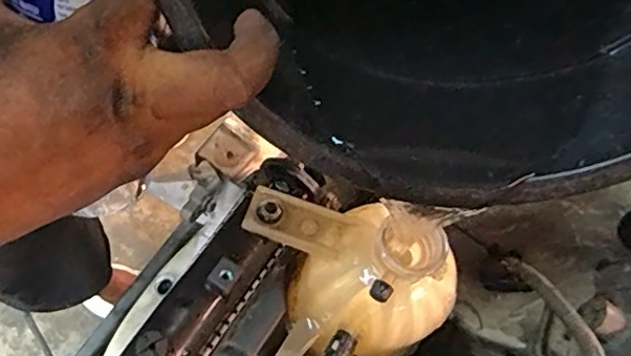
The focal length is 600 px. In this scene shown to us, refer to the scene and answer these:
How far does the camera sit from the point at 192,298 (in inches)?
14.88

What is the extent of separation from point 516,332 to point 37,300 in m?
0.614

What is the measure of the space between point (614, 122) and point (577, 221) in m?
0.424

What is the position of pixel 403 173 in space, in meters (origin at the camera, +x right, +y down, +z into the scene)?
(0.045, -0.002, 0.316)

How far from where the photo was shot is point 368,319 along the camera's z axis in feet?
1.273

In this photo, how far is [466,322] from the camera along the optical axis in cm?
67.2

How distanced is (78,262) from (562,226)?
1.907ft

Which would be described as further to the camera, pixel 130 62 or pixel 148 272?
pixel 148 272

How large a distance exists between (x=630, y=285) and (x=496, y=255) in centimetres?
28.8

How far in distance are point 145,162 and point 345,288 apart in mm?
176

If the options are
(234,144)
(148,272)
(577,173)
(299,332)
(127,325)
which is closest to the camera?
(577,173)

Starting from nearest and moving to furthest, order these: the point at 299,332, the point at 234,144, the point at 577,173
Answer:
1. the point at 577,173
2. the point at 299,332
3. the point at 234,144

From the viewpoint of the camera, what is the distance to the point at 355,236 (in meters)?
0.397

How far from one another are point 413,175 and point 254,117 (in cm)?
8.9

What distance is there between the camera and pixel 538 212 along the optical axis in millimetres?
730

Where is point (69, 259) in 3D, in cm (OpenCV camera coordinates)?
(-30.4, 10.1, 70.8)

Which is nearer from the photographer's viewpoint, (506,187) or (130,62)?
(130,62)

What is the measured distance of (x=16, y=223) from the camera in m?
0.265

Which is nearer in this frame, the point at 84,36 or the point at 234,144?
the point at 84,36

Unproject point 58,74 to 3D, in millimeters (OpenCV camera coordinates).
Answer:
(-107, -43, 242)

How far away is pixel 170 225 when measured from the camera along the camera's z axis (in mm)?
1324

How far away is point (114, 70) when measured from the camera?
0.247 metres

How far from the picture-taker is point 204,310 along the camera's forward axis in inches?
14.78
